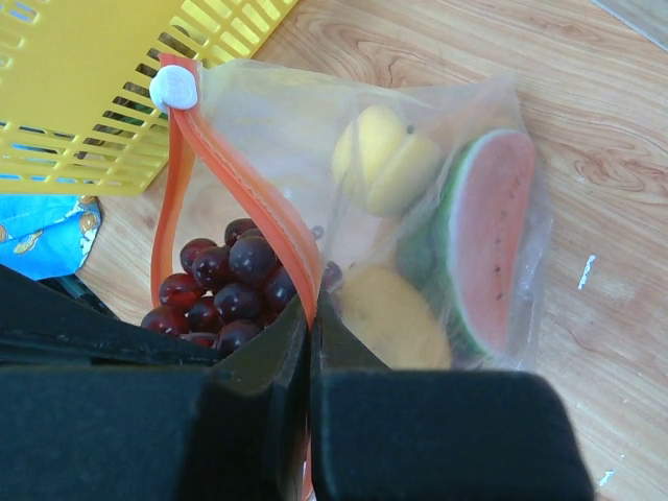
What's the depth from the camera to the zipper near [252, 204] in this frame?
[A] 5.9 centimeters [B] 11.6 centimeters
[B]
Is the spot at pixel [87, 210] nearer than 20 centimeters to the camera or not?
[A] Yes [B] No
[B]
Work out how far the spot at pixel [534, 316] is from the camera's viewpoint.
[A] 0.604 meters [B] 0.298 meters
[B]
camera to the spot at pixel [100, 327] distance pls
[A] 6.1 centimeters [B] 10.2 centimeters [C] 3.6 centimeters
[B]
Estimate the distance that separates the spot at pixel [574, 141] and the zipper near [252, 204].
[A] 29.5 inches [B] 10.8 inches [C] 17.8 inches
[B]
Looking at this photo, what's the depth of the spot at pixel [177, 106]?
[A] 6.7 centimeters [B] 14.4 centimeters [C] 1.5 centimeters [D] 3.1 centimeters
[B]
